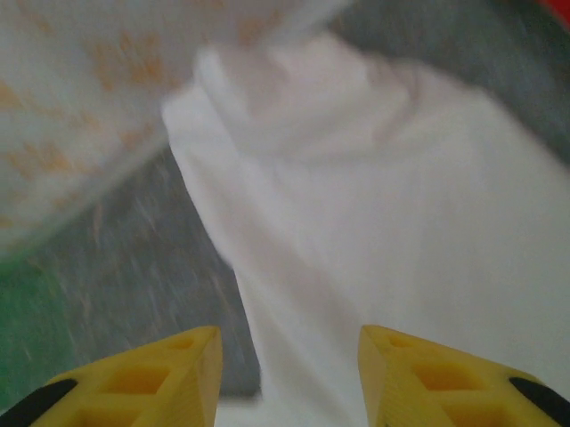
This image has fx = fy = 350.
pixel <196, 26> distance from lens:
0.212 m.
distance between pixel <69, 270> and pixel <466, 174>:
0.347 m.
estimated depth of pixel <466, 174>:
0.141 m.
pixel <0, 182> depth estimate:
0.310 m.
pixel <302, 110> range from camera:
0.189 m.
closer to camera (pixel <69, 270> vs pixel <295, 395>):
Pixel <295, 395>.
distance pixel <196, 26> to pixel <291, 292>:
0.170 m.
